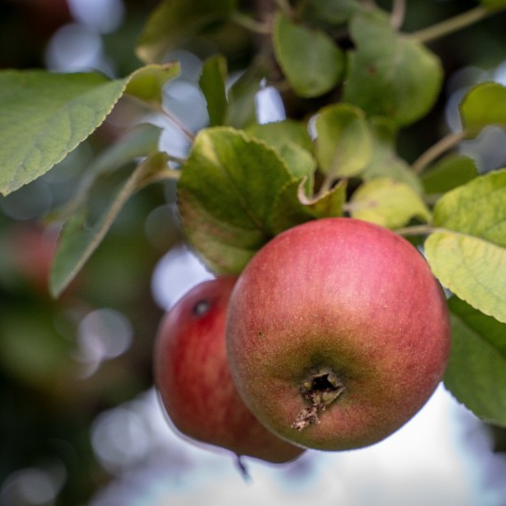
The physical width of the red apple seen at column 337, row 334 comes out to 6.8 cm.
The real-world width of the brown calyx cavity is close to 1.0 cm.
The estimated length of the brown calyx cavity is 2.0 cm.
